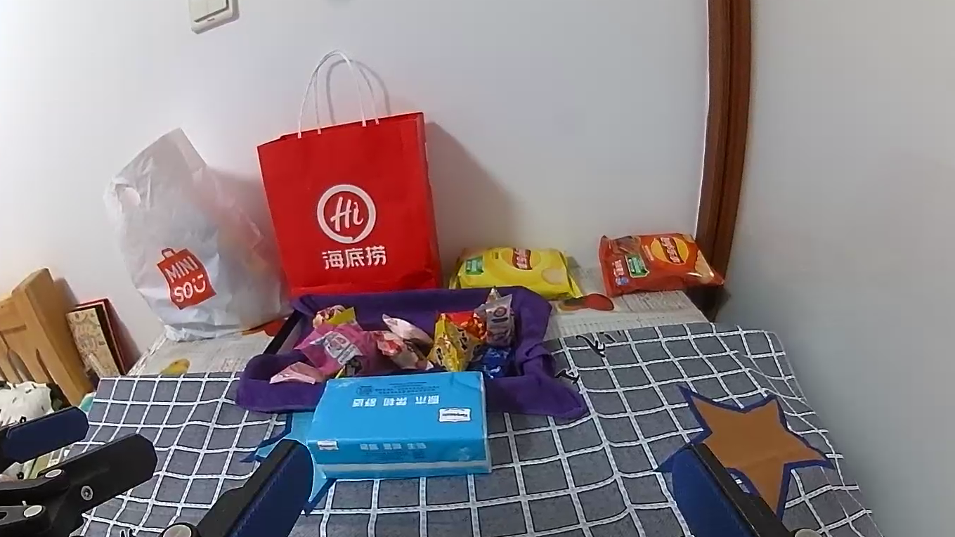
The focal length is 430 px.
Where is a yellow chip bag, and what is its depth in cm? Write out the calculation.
Pixel: (537, 270)
Endpoints: (459, 263), (571, 276)
Apparent span = sqrt((571 - 459)**2 + (276 - 263)**2) = 113 px
Real span ~ 16.6 cm
Distance from the camera = focal length * real span / apparent span = 430 * 16.6 / 113 = 63.2 cm
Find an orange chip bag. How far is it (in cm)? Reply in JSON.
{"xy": [651, 260], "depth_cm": 64.8}
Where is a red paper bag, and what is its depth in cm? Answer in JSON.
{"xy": [350, 203], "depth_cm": 54.5}
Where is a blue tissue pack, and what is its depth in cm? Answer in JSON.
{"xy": [412, 425], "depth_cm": 34.6}
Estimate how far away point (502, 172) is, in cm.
64.5
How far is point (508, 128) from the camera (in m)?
0.608
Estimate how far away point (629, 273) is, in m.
0.637
